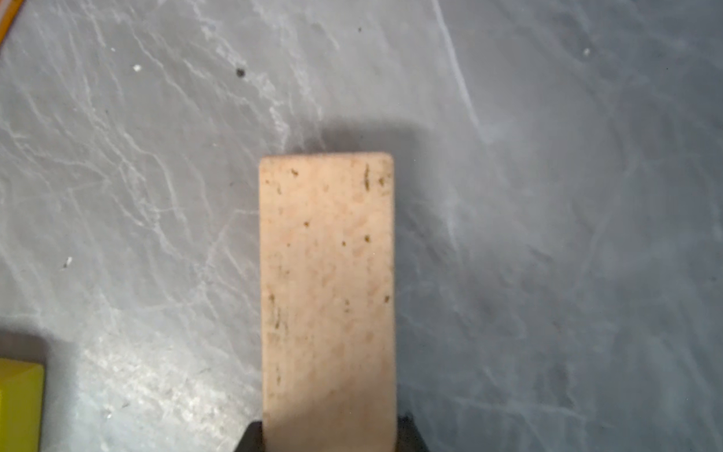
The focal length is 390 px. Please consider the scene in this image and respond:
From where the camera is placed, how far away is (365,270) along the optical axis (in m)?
0.083

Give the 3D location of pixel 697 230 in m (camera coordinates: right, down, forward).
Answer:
(0.081, 0.001, 0.101)

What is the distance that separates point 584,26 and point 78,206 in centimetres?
13.8

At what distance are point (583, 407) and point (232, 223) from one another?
99 mm

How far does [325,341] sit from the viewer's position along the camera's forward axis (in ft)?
0.274

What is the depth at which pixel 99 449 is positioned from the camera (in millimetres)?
101

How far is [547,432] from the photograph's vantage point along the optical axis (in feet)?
0.335

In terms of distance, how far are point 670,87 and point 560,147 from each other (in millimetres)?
29

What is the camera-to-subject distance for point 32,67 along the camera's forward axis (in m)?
0.098

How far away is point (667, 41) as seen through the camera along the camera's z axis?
100 millimetres

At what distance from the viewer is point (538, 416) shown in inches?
4.02

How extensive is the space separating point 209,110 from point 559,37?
0.295 feet

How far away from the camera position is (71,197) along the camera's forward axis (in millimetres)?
100

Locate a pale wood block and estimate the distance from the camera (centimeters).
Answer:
(326, 290), 8.3 centimeters

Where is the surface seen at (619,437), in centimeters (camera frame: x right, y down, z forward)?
(6.3, 4.9, 10.2)
